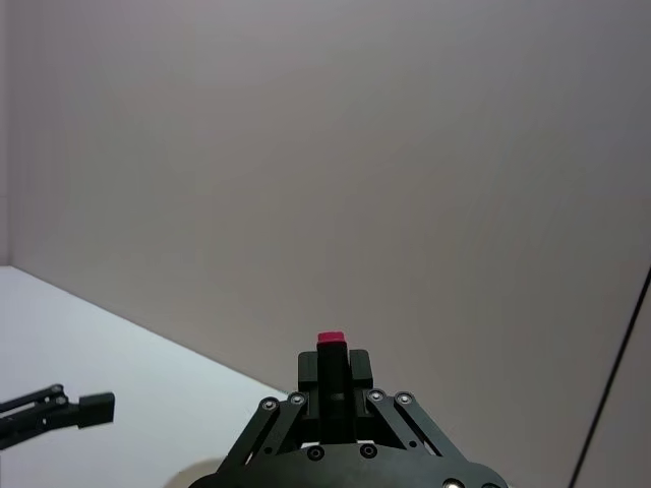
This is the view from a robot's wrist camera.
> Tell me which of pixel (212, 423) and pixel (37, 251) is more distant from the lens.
pixel (37, 251)
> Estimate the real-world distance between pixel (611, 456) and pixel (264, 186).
around 458 millimetres
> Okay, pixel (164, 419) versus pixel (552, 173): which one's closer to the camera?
pixel (552, 173)
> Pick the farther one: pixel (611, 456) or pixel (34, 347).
pixel (34, 347)
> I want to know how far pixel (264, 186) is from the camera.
around 499 millimetres
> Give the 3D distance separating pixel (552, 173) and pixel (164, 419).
around 474 millimetres
